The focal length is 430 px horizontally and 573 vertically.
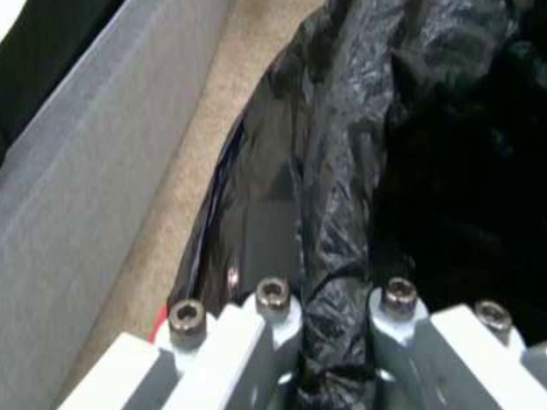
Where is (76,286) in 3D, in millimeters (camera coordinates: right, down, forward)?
(-205, 64, 445)

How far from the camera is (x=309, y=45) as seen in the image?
0.152 m

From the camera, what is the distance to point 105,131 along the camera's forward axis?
454mm

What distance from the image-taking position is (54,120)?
408 mm

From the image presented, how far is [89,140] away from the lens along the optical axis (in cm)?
43.1

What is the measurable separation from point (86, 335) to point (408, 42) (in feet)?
1.470

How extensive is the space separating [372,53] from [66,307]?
15.93 inches

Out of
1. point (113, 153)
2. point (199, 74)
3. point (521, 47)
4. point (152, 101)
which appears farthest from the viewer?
point (199, 74)

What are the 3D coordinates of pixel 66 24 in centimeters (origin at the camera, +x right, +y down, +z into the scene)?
(-21.0, -13.8, 42.9)

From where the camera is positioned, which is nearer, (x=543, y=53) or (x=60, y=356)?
(x=543, y=53)

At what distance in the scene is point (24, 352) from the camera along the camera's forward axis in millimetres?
382

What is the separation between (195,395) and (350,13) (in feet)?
0.337

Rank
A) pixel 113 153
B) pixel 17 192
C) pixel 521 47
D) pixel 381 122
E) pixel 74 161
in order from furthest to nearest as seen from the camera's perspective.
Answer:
pixel 113 153
pixel 74 161
pixel 17 192
pixel 521 47
pixel 381 122

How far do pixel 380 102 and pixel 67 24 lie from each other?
16.09 inches

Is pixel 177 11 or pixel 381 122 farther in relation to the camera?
pixel 177 11

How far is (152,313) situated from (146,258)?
0.063 metres

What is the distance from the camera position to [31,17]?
0.376m

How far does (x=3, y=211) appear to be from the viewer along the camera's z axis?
13.72 inches

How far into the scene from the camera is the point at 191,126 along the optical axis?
2.250 feet

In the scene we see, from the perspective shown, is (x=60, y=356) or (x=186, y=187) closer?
(x=60, y=356)

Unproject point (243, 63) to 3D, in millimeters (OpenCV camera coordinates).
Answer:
(-54, -195, 784)

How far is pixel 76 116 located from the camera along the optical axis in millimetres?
416

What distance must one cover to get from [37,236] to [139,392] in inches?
13.90
